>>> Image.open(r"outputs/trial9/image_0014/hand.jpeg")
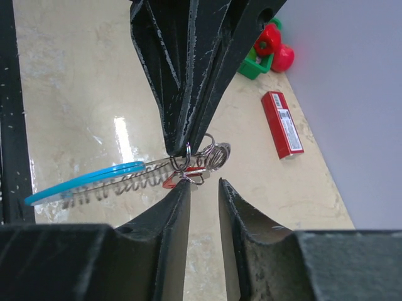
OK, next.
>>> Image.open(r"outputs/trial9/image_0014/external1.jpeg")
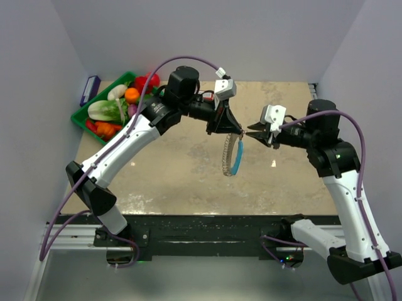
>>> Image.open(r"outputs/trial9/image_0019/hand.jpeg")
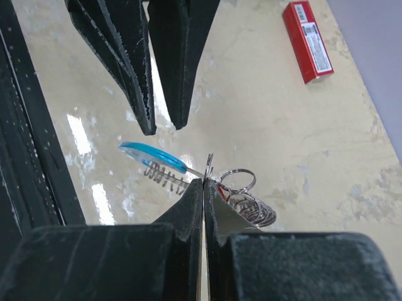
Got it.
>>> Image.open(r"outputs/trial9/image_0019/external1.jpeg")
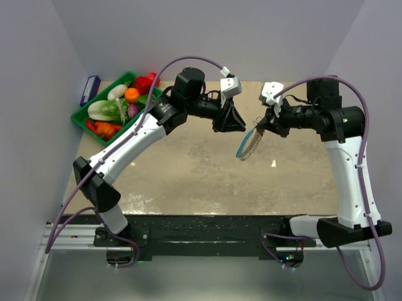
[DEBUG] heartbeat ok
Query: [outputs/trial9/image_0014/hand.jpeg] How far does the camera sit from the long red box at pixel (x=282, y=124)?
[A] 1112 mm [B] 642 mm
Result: [B] 642 mm
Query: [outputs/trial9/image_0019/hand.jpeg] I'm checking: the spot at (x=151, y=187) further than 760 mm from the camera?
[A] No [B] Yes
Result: [A] No
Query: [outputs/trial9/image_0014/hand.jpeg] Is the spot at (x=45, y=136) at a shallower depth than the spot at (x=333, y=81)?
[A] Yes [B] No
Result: [A] Yes
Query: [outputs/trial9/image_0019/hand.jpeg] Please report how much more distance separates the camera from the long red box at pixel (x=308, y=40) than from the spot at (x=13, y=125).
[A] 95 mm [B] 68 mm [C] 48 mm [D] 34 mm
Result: [A] 95 mm
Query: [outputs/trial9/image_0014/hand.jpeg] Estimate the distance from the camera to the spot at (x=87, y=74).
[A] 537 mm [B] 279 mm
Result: [A] 537 mm
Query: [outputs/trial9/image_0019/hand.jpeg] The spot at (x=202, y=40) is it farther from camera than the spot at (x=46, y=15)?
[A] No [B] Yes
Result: [A] No
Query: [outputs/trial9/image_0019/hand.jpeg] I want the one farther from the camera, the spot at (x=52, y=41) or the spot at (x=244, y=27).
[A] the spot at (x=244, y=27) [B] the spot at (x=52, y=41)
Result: [A] the spot at (x=244, y=27)
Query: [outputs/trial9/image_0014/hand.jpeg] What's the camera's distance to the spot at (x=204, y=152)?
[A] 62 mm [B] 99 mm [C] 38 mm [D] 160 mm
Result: [D] 160 mm
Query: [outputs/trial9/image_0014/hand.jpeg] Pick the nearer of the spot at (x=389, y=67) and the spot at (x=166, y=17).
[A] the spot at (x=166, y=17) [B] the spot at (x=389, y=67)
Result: [A] the spot at (x=166, y=17)
